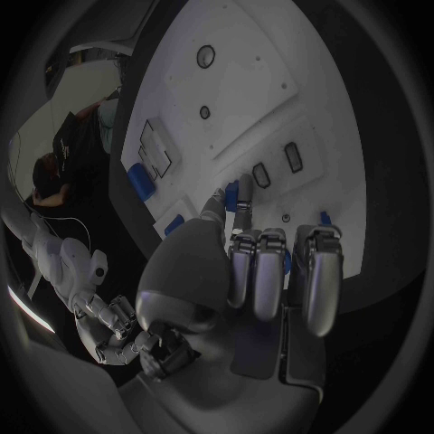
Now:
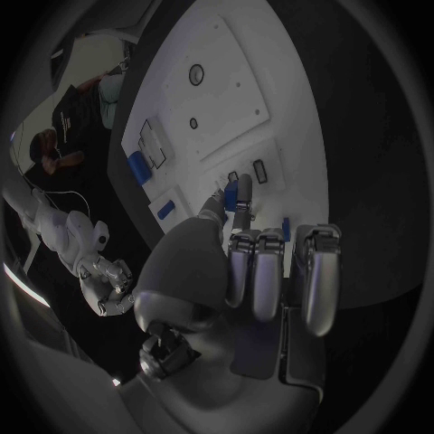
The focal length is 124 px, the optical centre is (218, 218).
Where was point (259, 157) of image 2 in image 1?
[291, 140]
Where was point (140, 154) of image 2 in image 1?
[141, 165]
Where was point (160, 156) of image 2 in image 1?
[164, 162]
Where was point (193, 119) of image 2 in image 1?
[203, 108]
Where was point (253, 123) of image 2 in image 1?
[280, 99]
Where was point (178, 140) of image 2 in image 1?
[185, 139]
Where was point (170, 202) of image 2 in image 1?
[178, 216]
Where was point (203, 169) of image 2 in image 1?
[219, 169]
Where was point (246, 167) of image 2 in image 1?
[275, 155]
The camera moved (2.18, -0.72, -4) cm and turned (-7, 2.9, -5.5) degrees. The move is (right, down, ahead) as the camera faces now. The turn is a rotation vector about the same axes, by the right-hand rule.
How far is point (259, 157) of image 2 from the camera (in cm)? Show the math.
In image 1: (291, 140)
Lens distortion: too large to triangulate
Estimated depth ≈ 13.0 cm
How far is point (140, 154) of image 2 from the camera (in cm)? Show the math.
In image 1: (141, 165)
Lens distortion: too large to triangulate
Estimated depth ≈ 22.2 cm
